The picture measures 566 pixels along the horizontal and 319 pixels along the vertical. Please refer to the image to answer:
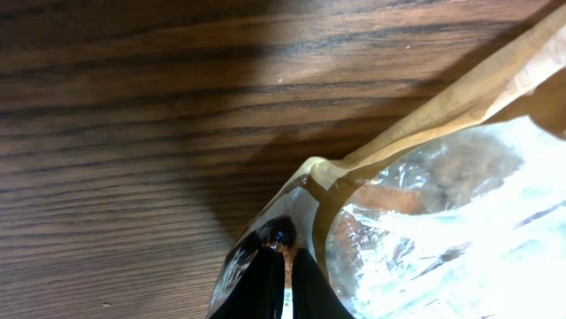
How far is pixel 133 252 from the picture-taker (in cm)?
10.6

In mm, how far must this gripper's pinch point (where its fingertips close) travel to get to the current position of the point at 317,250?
13

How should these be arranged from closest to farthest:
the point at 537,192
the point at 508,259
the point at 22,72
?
the point at 22,72 → the point at 537,192 → the point at 508,259

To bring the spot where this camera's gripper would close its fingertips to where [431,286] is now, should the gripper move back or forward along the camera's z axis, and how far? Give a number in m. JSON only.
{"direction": "forward", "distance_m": 0.030}

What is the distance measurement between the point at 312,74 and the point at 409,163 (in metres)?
0.04

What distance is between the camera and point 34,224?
9.1 centimetres

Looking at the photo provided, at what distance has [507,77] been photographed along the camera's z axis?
0.08 meters

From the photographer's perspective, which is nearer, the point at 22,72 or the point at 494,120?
the point at 22,72

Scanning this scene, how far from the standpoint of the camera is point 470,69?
78 mm

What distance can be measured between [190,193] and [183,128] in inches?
0.96

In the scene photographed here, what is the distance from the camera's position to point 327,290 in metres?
0.07

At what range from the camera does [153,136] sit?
7.7 cm

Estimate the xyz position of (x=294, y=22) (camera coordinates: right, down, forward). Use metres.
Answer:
(0.002, -0.031, 0.064)

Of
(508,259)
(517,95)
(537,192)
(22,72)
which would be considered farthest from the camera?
(508,259)

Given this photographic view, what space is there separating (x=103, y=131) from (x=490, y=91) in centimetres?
10.6

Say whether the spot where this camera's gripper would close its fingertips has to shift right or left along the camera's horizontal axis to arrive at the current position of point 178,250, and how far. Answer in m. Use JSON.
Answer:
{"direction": "left", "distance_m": 0.039}

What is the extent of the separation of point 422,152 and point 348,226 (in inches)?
1.31

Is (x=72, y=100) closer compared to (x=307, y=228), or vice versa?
(x=72, y=100)

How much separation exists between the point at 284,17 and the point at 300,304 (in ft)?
0.21

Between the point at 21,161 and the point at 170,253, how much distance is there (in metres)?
0.06

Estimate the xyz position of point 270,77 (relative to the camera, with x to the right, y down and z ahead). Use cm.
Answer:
(-0.3, -2.1, 7.2)

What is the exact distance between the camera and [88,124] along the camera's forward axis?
72 mm

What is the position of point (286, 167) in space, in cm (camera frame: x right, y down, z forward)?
(0.1, 0.2, 9.0)

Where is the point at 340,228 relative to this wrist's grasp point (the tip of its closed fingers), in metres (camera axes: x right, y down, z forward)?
(0.020, -0.011, 0.002)

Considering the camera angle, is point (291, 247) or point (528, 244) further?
point (528, 244)

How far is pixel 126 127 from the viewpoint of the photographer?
0.07 metres

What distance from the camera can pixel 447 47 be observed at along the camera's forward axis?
7.3 centimetres
